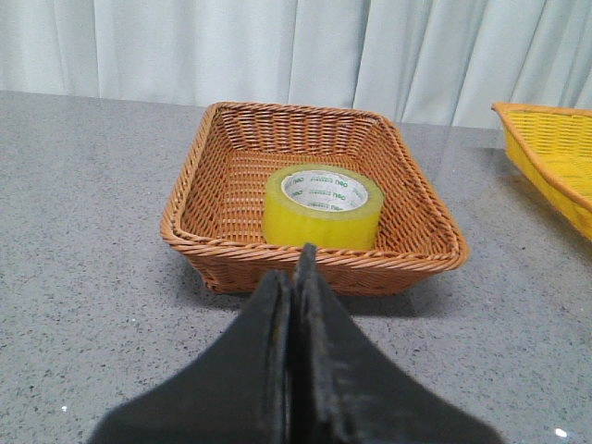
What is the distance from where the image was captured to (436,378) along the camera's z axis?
326 millimetres

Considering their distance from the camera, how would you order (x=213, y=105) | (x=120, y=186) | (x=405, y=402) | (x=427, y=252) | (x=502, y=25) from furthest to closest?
(x=502, y=25)
(x=213, y=105)
(x=120, y=186)
(x=427, y=252)
(x=405, y=402)

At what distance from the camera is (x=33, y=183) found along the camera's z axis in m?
0.505

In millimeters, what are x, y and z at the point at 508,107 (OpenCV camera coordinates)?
(312, -138, 674)

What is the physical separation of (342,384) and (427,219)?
0.368m

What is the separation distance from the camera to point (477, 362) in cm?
34.4

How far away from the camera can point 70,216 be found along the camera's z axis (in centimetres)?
45.8

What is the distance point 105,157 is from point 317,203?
0.292 meters

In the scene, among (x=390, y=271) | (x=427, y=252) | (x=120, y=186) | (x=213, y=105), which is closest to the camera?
(x=390, y=271)

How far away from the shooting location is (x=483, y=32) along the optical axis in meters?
0.753

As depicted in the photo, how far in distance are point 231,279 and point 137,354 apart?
3.37 inches

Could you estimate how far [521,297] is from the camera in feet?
1.372

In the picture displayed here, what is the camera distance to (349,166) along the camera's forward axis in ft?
1.972

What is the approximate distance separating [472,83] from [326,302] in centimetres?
79.3

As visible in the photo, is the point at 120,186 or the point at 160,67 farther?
the point at 160,67

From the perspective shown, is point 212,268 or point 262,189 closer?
point 212,268

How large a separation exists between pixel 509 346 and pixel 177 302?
26.7 cm

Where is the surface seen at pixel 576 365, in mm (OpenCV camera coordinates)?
(215, 126, 350)

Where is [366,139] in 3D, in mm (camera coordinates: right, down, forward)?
(95, -84, 616)

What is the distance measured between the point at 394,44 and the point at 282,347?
2.392 feet

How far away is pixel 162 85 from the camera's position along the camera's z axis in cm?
76.5

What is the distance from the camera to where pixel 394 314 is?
381mm

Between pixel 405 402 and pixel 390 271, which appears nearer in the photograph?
pixel 405 402
